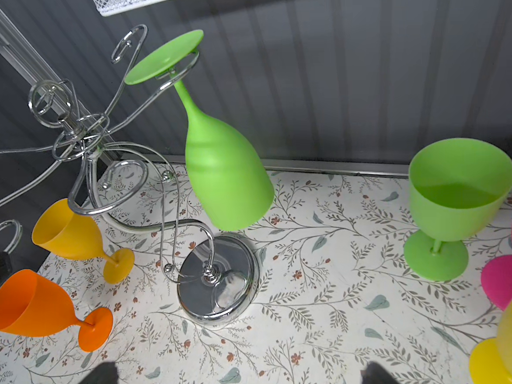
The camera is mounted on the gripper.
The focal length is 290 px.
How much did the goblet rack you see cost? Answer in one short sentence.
I can't tell its price from the photo.
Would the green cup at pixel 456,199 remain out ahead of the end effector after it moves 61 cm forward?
no
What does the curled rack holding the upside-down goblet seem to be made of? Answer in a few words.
Shiny silver metal
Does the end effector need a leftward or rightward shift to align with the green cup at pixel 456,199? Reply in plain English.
Looks like right.
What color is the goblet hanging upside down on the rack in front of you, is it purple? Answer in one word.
Green
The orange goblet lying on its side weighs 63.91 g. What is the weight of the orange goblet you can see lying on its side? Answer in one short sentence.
The orange goblet weighs 63.91 g.
